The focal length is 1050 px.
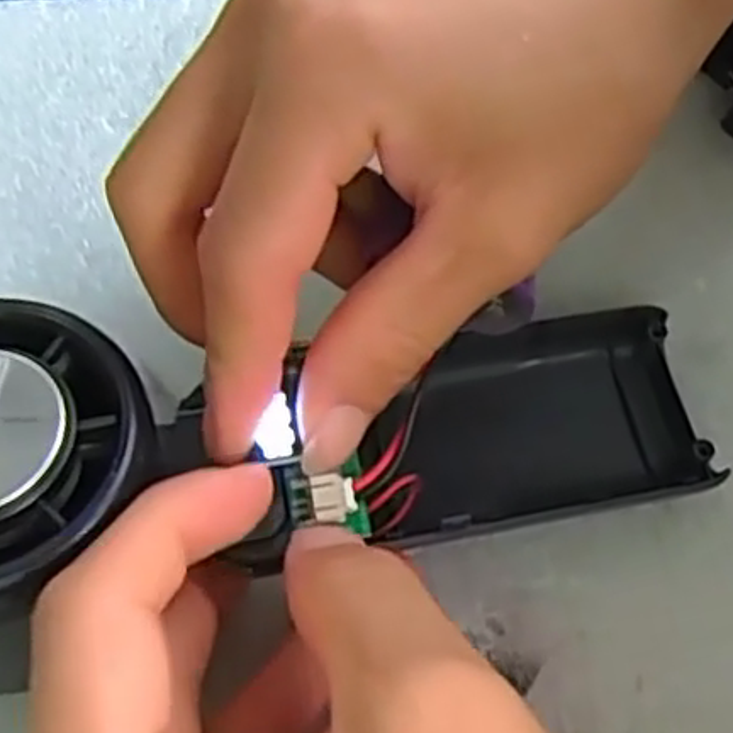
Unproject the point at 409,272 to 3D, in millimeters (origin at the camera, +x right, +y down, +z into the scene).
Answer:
(8, -17, 186)

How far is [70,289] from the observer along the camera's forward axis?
10.05 inches

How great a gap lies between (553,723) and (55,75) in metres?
0.205

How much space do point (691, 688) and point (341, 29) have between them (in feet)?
0.457

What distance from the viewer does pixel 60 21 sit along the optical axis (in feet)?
0.960

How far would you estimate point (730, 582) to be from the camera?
213 mm

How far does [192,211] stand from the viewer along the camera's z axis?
7.45 inches

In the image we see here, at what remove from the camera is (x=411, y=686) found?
0.147 m

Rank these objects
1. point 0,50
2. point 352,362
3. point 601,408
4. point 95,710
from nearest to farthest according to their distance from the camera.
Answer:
point 95,710
point 352,362
point 601,408
point 0,50

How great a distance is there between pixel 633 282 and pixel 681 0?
0.075m

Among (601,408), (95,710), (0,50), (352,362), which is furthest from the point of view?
(0,50)

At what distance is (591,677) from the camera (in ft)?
0.689

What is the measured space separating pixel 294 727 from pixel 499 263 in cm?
9.0

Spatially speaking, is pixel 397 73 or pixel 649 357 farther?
pixel 649 357

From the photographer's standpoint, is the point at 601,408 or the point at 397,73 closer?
the point at 397,73

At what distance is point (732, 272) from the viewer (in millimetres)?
244

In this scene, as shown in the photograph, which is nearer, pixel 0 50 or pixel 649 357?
pixel 649 357

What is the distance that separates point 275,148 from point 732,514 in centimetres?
12.3

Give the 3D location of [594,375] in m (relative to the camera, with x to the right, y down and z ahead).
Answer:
(0.050, 0.002, 0.228)

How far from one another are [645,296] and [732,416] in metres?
0.035

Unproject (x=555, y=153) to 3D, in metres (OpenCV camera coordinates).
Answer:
(0.033, -0.038, 0.180)

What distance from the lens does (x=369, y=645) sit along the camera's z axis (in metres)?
0.156

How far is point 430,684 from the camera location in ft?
0.480
